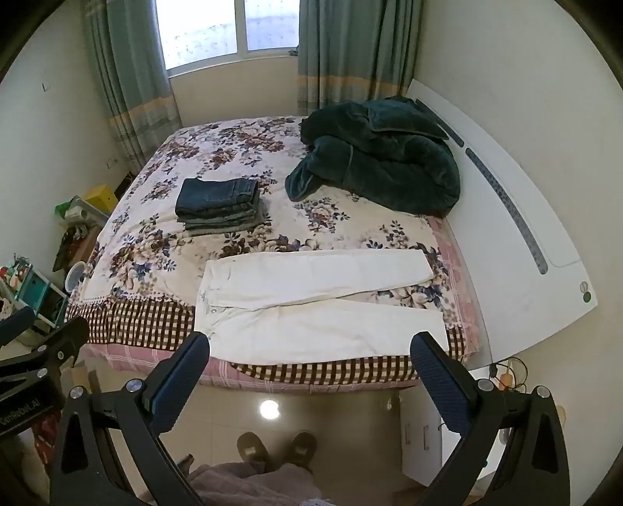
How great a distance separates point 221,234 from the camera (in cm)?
92.0

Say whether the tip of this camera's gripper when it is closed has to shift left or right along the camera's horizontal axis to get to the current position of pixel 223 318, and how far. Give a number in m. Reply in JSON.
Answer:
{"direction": "left", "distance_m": 0.278}

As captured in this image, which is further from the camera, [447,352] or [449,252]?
[449,252]

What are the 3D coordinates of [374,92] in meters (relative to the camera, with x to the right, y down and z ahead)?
(0.505, -1.342, 1.458)

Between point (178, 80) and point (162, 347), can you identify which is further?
point (178, 80)

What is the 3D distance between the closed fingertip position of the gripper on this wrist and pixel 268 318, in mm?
623

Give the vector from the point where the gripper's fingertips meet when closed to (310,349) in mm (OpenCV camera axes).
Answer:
(-1, 216, 543)

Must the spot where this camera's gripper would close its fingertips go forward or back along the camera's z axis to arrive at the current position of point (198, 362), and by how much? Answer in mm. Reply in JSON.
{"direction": "back", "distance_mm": 29}

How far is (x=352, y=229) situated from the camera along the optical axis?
95.6 centimetres

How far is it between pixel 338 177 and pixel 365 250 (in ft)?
1.168

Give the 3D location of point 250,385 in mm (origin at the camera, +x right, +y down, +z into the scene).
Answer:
(-183, 376, 655)

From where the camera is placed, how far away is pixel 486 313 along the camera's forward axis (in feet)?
2.391

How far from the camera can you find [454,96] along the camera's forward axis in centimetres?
88.5

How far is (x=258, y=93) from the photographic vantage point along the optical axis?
156.4cm

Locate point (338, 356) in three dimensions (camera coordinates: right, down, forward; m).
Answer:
(0.083, 0.272, 0.663)

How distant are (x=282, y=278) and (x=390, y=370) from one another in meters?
0.469

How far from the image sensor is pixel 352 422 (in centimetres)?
92.5

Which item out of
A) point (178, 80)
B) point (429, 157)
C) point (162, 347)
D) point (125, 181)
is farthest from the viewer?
point (125, 181)

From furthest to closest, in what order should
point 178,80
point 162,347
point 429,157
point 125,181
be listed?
1. point 125,181
2. point 178,80
3. point 429,157
4. point 162,347

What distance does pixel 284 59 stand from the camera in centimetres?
132.5

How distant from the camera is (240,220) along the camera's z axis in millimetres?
887

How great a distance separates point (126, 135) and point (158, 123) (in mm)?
409

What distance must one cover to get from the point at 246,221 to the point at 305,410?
0.883 meters

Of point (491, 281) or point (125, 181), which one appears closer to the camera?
point (491, 281)

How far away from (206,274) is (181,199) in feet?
1.035

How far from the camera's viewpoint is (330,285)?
2.625 feet

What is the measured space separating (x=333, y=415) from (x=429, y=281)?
735 mm
